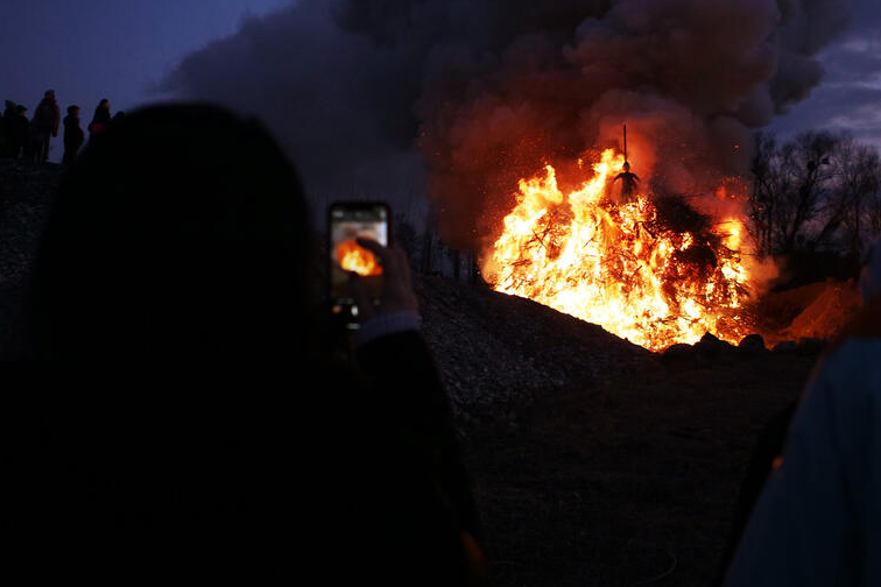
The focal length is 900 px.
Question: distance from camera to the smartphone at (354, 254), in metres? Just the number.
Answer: 1.052

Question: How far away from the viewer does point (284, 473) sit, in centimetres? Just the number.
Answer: 86.8

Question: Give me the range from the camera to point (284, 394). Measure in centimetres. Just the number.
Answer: 87.4

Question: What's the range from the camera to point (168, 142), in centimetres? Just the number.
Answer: 90.4

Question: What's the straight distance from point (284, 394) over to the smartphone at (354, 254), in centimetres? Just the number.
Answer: 22.3

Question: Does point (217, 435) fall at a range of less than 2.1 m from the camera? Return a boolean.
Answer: true

